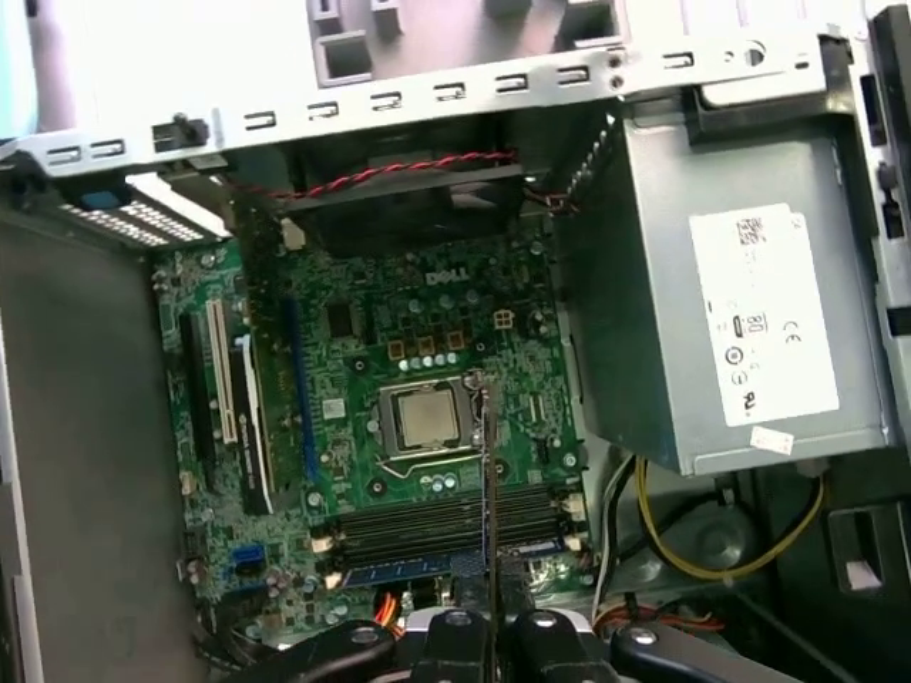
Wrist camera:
Question: Do you know how wide the white label at (x=755, y=256) is?
Answer: 43 millimetres

Question: Give me a length estimate for the white label at (x=755, y=256).
Answer: 77 millimetres

Question: How far from the camera would you say the white label at (x=755, y=256) is?
Answer: 207 millimetres

